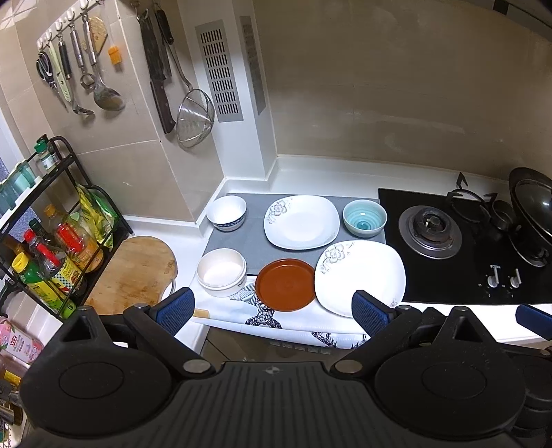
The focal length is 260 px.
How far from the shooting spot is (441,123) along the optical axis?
635 mm

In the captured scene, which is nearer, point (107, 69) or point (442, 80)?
point (107, 69)

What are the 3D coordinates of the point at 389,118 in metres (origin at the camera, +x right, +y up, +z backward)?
(0.359, 0.352, -0.687)

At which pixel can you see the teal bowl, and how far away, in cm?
(364, 218), 69.8 cm

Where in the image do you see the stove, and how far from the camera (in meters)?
[466,262], 0.556 meters

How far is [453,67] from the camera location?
0.487 metres

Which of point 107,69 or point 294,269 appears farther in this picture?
point 294,269

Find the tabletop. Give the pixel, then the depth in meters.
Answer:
(311, 172), 0.891 meters

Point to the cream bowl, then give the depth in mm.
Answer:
[222,272], 626 mm

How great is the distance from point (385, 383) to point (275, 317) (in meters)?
0.513

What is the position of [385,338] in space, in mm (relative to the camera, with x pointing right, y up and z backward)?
(37, -35, -75)

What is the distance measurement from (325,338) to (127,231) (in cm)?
71.2

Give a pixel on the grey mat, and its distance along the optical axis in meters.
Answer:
(255,238), 0.716 meters

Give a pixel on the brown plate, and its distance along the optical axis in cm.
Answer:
(285, 284), 59.5 cm

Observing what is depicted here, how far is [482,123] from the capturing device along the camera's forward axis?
0.569 metres

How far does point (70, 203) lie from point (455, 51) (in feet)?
4.257

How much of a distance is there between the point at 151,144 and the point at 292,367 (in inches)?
23.42

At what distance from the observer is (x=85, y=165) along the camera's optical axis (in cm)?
63.6

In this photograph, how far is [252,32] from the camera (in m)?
0.553

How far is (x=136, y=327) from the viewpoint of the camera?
0.077 meters

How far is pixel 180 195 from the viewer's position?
0.646 meters

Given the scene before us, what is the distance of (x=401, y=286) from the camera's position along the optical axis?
0.521m

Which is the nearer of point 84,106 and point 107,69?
point 107,69
